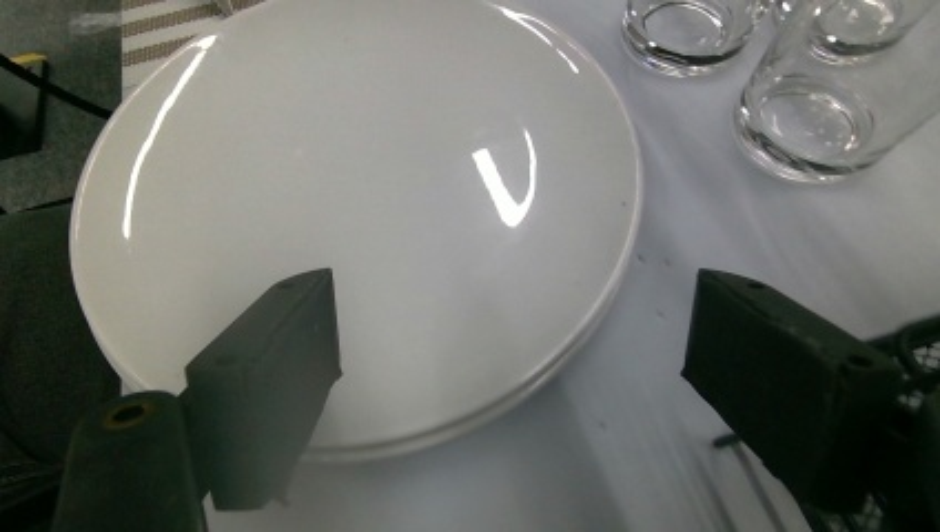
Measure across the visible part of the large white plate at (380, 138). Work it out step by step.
Actual size ≈ 19.0 cm
Edge pixels: (72, 229), (635, 229)
Apparent size = 635 − 72 = 563 px
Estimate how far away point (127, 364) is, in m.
0.14
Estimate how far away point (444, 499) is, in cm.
14.5
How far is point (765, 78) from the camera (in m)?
0.18
